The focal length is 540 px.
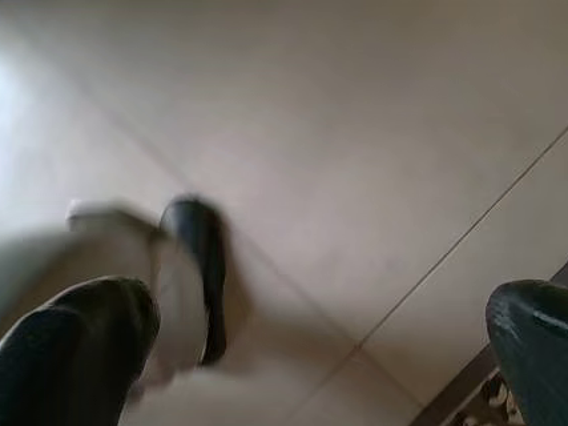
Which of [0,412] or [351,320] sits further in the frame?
[351,320]

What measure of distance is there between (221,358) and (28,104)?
376 millimetres

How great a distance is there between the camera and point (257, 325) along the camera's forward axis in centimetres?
64.1

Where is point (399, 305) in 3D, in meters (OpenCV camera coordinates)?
(0.140, 0.113, 0.650)

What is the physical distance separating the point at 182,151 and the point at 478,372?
0.445 m

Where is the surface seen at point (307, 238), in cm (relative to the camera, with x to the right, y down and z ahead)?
(2.8, 3.2, 64.2)

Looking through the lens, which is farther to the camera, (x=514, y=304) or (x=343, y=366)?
(x=343, y=366)

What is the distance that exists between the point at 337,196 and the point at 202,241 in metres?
0.167

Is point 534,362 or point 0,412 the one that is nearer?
point 0,412

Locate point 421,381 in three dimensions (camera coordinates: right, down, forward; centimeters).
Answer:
(16.8, 20.7, 65.2)

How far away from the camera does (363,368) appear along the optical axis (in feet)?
2.130

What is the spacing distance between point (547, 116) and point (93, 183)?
0.546m

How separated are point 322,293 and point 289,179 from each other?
14.2cm

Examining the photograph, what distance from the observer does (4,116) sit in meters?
0.634

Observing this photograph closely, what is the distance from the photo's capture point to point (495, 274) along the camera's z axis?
2.129 feet

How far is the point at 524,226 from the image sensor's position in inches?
25.66

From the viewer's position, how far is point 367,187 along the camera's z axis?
0.643m

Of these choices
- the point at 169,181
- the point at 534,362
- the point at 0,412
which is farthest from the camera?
the point at 169,181

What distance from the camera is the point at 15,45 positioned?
2.076 feet

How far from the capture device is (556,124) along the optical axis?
2.148 feet

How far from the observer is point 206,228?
61.4 centimetres

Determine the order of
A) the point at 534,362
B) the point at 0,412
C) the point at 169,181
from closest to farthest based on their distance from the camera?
the point at 0,412 < the point at 534,362 < the point at 169,181

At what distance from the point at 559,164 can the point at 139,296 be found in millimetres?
663
